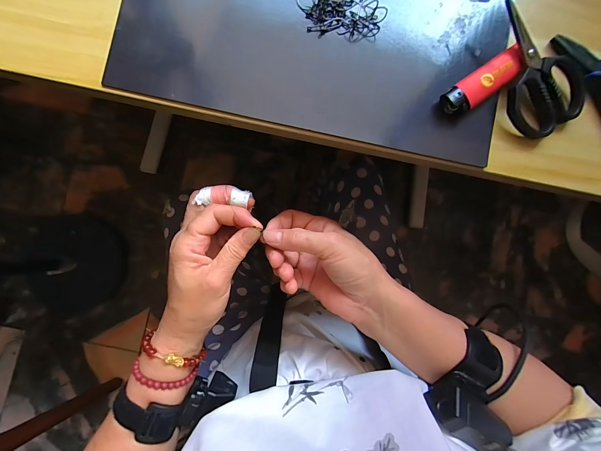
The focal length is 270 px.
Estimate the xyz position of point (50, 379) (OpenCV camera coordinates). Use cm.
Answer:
(-86.3, 53.4, 94.3)

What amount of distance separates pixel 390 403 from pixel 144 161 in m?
1.059

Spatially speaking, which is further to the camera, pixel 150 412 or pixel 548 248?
pixel 548 248

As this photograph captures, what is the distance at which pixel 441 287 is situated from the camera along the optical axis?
3.518 ft

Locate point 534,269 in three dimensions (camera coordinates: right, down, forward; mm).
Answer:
(942, 179, 1099)

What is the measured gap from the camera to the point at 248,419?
0.233m

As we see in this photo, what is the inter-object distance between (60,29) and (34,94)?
115.8cm

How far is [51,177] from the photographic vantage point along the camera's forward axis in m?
1.015

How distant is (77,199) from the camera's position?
102.4 centimetres

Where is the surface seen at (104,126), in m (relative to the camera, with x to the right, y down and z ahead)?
(-0.731, -0.369, 1.016)

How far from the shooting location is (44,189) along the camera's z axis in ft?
3.325

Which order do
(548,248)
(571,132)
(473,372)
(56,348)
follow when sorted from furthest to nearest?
(548,248) > (56,348) > (473,372) > (571,132)

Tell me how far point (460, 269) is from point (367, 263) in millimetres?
1036

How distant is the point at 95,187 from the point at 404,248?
1.205 metres

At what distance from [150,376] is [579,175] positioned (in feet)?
1.316

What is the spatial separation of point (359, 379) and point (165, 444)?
7.78 inches

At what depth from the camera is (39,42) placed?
8.14 inches

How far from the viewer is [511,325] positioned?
107.5cm

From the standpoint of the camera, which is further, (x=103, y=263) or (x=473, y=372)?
(x=103, y=263)

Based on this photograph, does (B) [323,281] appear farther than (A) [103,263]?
No

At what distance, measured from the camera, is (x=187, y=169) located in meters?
1.034

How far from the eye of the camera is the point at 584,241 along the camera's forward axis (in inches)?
42.98

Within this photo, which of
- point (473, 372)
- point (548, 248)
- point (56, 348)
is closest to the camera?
point (473, 372)
